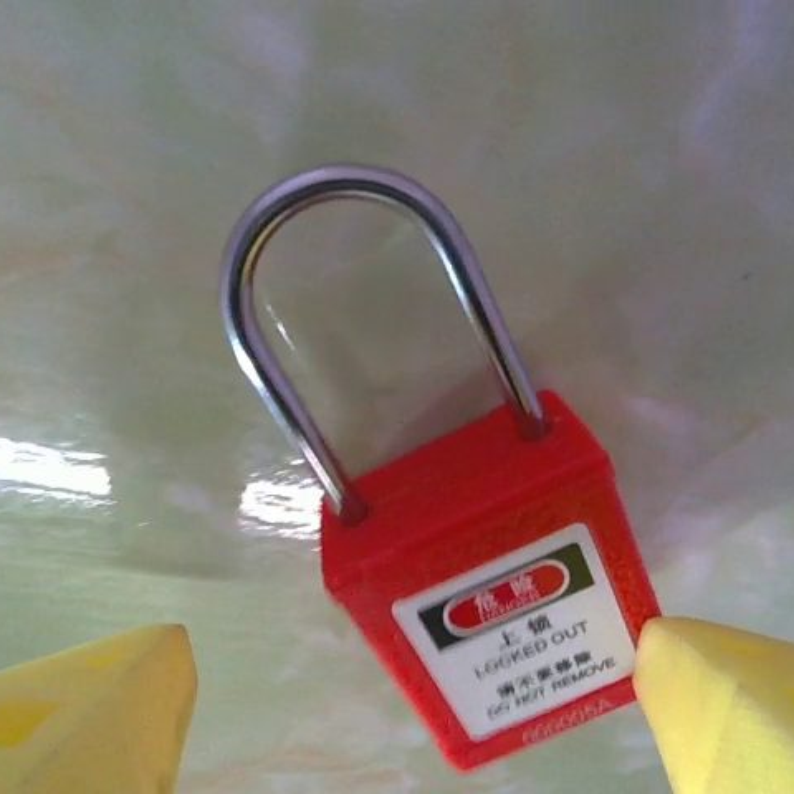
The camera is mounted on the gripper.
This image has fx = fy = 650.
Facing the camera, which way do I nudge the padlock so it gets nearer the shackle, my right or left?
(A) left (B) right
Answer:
B
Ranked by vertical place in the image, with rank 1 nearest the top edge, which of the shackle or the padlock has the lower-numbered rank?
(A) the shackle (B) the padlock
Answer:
A
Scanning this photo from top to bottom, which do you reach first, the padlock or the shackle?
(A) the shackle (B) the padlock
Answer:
A
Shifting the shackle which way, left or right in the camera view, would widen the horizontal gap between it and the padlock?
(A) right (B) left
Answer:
B
